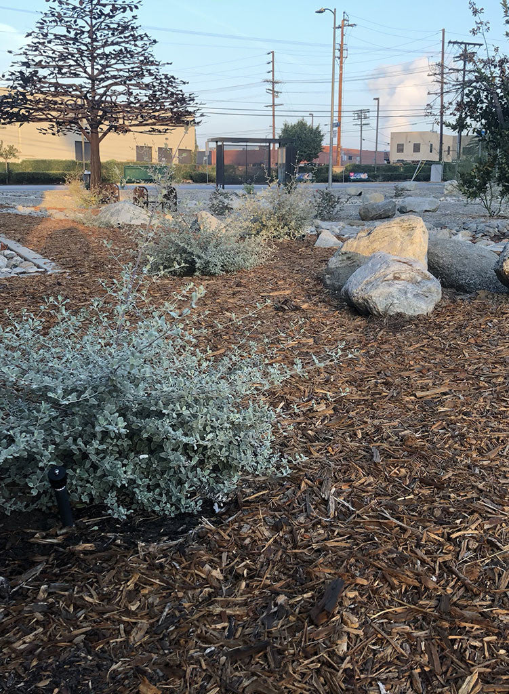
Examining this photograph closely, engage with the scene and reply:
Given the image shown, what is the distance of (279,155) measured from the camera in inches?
1300

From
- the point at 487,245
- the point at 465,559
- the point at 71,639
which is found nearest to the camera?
the point at 71,639

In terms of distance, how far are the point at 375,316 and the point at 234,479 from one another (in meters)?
3.05

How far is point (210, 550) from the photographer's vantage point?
7.72ft

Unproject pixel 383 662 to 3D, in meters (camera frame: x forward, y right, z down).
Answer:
(1.88, 0.38, 0.94)

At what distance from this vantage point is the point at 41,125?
54.1 m

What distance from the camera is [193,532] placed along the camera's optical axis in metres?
2.44

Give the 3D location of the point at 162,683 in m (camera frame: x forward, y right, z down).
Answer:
(1.79, -0.26, 0.95)

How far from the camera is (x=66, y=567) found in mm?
2266

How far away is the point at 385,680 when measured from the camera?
1816mm

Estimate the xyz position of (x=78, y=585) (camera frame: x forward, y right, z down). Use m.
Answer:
(2.17, -0.61, 0.82)

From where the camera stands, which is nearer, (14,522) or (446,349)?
(14,522)

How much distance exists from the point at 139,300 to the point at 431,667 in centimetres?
476

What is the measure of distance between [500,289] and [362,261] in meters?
1.40

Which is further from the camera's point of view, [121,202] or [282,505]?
[121,202]

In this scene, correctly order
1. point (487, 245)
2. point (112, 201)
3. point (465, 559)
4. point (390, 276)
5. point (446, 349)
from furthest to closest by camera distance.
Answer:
point (112, 201), point (487, 245), point (390, 276), point (446, 349), point (465, 559)

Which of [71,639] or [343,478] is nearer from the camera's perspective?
[71,639]

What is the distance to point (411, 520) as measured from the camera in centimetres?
252

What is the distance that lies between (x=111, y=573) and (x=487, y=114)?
36.0ft

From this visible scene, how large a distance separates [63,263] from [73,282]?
4.72 feet

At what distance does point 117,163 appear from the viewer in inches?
1833

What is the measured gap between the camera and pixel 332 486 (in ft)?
8.98

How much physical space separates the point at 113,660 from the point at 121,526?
0.68 meters
